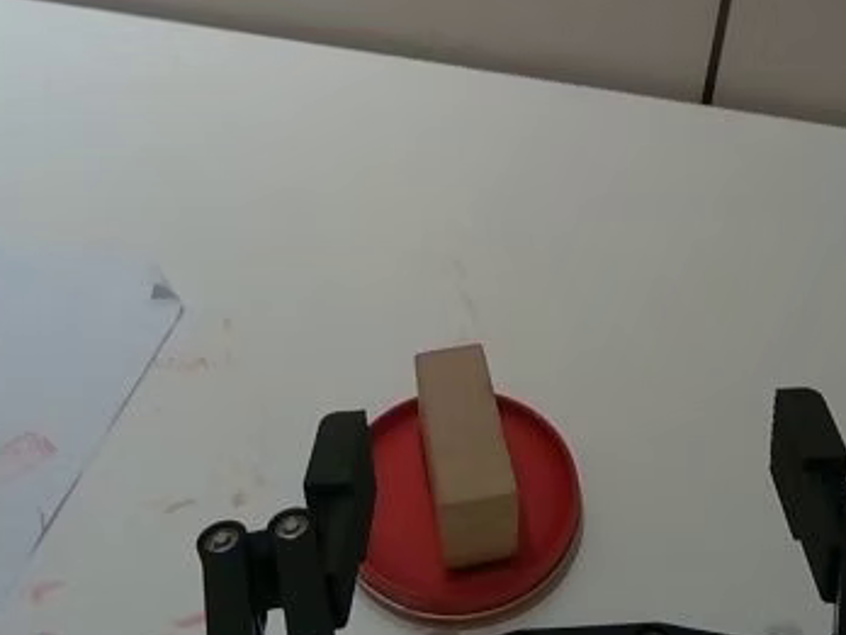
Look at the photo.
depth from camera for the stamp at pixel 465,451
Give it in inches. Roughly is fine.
Depth: 9 in.

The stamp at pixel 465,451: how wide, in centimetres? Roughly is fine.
About 2 cm, judging by the image.

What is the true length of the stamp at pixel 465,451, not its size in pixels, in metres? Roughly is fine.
around 0.05 m

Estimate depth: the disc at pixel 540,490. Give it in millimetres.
The camera is 261 mm from the disc at pixel 540,490.

